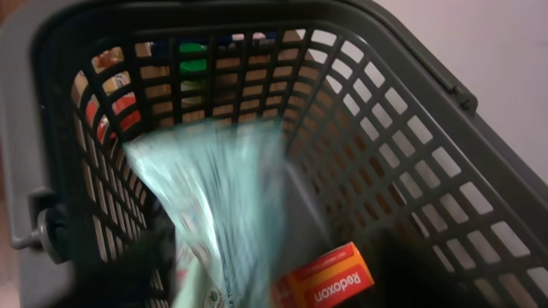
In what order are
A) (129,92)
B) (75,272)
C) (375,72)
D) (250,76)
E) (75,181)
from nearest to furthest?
(75,272), (75,181), (129,92), (375,72), (250,76)

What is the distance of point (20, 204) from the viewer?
105 mm

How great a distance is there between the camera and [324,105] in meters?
0.35

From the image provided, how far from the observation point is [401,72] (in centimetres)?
25.8

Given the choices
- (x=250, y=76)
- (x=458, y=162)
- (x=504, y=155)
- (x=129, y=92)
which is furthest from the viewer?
(x=250, y=76)

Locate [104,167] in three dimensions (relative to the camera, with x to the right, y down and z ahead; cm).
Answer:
(-13.0, 1.1, 21.5)

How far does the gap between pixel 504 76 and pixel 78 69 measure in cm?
44.2

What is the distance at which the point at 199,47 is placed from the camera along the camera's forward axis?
0.25m

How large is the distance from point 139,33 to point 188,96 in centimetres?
8.1

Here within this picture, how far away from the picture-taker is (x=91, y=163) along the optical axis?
0.18 metres

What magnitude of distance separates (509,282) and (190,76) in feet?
1.07

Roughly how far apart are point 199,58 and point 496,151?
25.8 centimetres

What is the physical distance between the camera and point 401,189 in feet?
0.96

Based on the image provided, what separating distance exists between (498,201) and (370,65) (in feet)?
0.54

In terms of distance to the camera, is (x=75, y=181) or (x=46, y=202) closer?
(x=46, y=202)

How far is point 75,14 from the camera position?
173 mm

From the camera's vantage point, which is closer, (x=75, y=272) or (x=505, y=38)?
(x=75, y=272)

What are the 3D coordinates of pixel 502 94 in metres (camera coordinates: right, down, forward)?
(0.286, -0.072, 0.341)

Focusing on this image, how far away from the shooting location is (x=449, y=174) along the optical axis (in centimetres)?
24.4

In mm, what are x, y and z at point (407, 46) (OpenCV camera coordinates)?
(124, -97, 252)

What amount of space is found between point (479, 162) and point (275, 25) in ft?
0.70

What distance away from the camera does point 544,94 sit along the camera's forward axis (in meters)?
0.31

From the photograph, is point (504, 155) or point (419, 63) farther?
point (419, 63)
